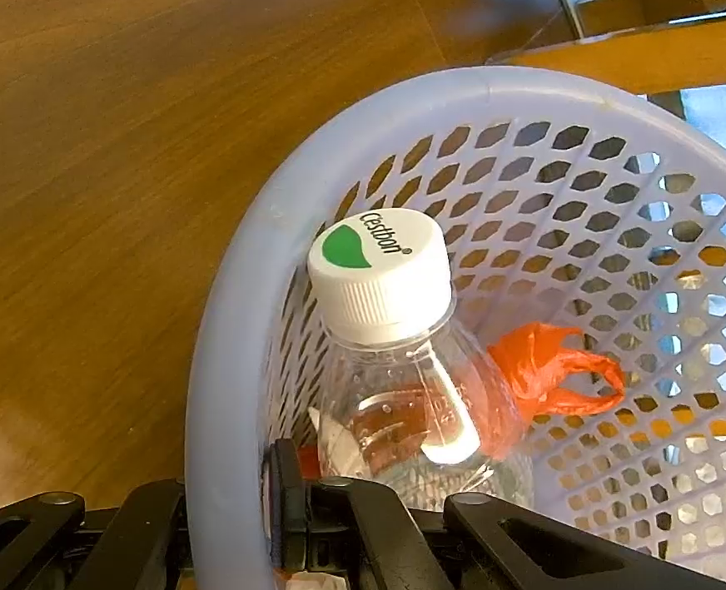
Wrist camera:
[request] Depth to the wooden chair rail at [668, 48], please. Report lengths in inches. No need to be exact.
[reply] 15
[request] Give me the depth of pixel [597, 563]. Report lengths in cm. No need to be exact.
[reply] 7
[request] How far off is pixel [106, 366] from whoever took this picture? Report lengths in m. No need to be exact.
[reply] 0.18
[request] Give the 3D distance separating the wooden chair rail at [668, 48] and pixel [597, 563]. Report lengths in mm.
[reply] 422
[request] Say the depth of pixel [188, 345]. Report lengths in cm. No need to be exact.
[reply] 20
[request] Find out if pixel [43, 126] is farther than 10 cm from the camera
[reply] Yes
